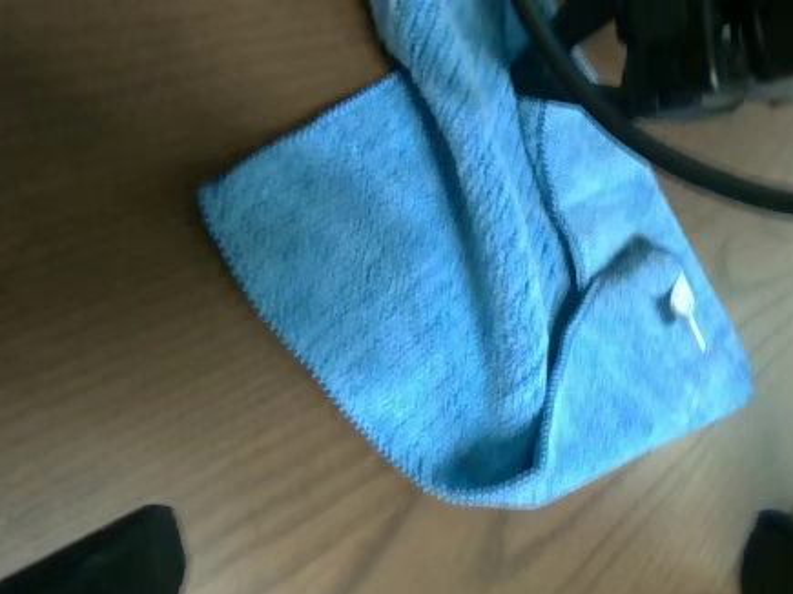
> Scanning this image left to right, as in English, would you reach the small white tag near <680, 294> before or after the centre?
After.
> Which way should the camera pan to bring the small white tag near <680, 294> to the middle of the frame: left or right?
Right.
